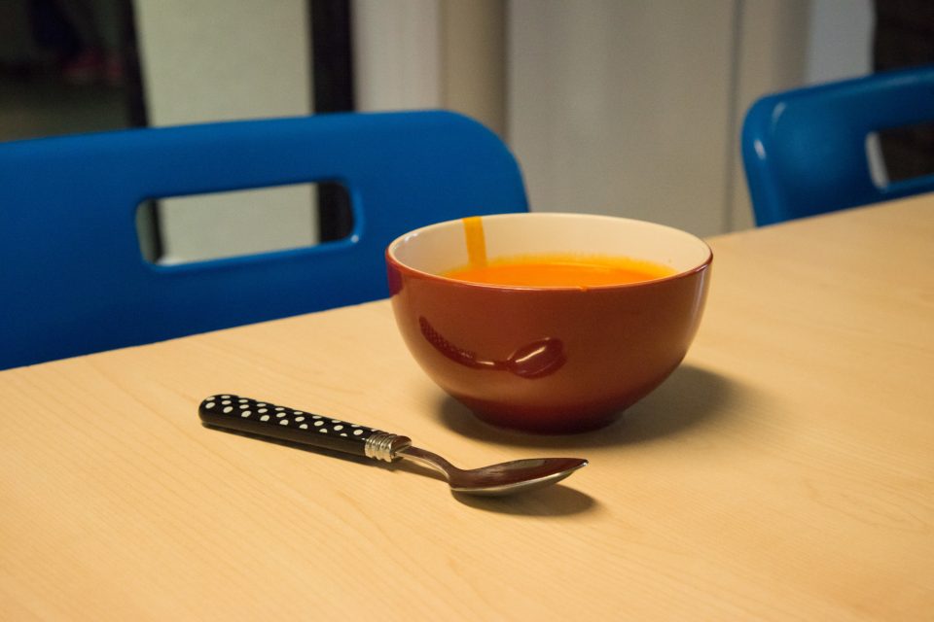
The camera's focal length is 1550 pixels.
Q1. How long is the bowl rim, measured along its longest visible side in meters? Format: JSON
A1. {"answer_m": 0.145}

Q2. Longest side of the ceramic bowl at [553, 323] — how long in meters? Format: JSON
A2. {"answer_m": 0.131}

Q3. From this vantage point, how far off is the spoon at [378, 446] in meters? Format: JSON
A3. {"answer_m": 0.665}

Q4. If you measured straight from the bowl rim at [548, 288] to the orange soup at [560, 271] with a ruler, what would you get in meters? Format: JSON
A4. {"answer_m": 0.100}

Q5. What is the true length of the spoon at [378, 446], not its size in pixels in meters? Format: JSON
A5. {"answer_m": 0.169}

